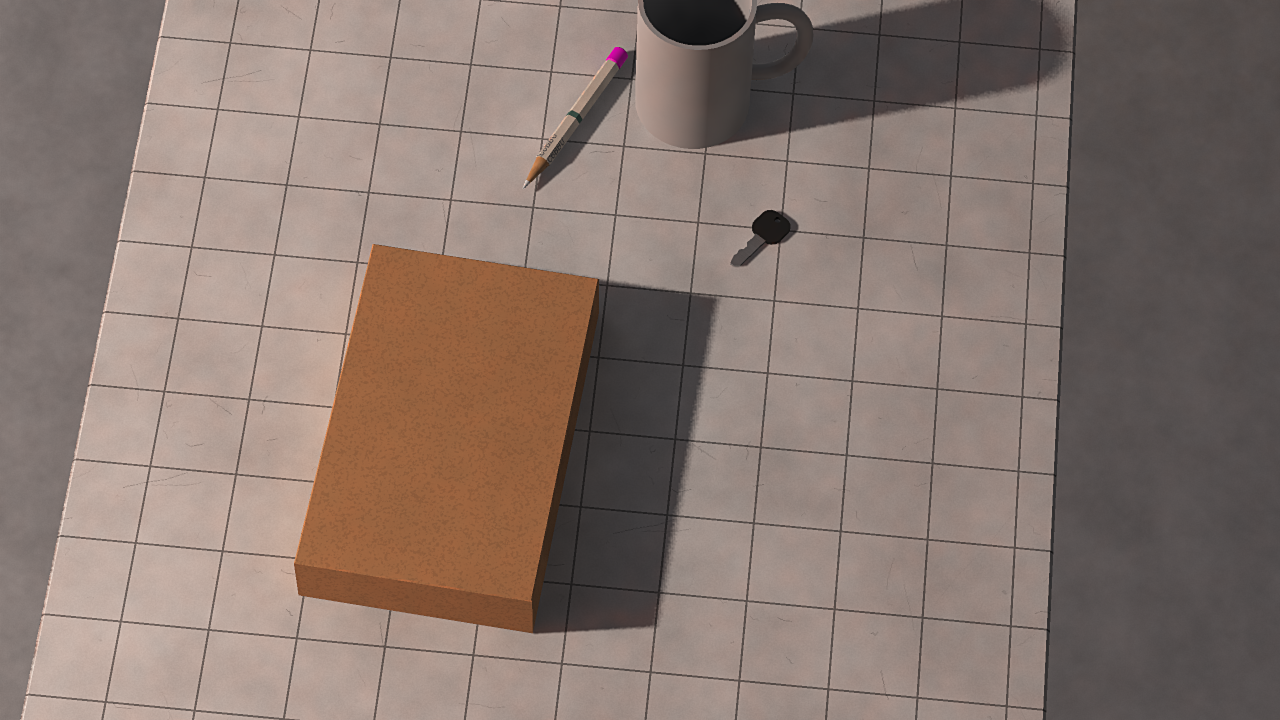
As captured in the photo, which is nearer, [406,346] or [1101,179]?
[406,346]

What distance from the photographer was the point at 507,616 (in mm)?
2003

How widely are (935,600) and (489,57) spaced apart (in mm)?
453

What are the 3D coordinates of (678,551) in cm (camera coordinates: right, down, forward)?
(2.2, 10.9, 204.5)

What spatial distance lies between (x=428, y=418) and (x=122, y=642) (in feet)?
0.698

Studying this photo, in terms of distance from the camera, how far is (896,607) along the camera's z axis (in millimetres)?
2029

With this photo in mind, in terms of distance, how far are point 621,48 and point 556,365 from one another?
0.816ft

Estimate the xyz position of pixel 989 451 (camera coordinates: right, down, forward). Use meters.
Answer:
(0.203, 0.053, 2.081)

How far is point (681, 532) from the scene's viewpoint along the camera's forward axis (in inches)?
80.74

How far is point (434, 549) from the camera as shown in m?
1.996

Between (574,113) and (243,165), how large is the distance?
203mm

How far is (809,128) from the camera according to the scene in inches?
86.29

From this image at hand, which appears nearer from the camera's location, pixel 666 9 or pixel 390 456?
pixel 390 456

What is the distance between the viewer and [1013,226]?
7.082ft

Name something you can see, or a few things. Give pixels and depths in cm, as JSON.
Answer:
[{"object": "mug", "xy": [705, 77], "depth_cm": 211.8}, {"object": "pencil", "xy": [577, 113], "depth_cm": 218.3}]

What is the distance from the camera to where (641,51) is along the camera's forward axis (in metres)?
2.132

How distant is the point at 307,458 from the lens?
2.071 metres
